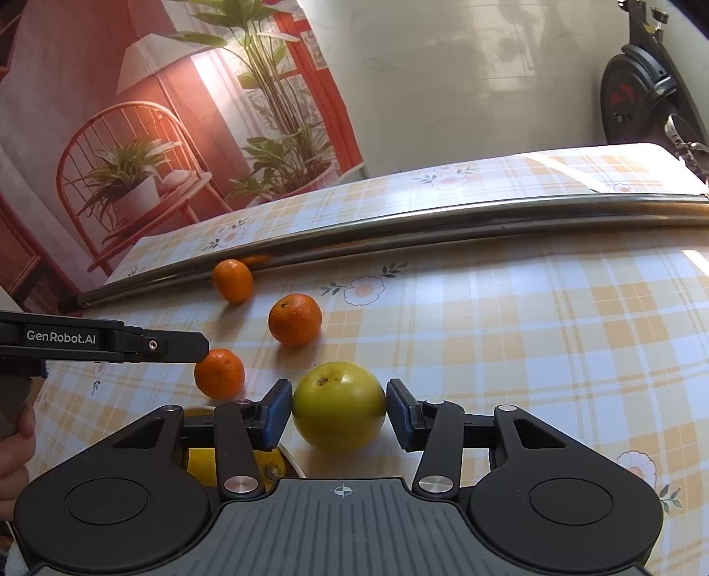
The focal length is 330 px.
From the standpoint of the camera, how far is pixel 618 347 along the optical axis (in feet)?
0.462

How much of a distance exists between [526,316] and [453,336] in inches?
1.93

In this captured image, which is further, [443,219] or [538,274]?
[443,219]

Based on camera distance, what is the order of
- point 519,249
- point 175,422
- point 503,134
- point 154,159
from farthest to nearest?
point 503,134 > point 154,159 > point 519,249 > point 175,422

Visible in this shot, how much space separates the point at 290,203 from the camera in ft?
1.344

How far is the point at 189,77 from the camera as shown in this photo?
0.673 meters

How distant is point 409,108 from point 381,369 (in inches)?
48.10

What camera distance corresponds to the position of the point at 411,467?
0.151 meters

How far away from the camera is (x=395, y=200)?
0.321 m

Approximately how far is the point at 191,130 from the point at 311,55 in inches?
17.42

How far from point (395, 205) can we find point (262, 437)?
10.77 inches

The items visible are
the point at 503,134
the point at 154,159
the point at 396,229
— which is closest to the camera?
the point at 396,229

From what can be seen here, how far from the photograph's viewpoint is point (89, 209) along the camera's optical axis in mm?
698

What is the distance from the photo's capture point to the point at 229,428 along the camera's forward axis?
0.268 feet

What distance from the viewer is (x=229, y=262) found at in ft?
0.908

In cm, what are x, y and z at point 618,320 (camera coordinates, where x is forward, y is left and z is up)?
(14.9, -17.2, -0.6)

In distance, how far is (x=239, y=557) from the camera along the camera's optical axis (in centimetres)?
3.8

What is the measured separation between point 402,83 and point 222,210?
0.806 meters

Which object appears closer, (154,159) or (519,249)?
(519,249)

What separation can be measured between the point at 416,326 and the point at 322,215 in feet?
0.630

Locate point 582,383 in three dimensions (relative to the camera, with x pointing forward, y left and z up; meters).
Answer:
(0.140, -0.131, -0.039)

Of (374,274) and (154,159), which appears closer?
(374,274)

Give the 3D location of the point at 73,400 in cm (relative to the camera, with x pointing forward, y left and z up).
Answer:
(30.0, 33.0, -11.2)
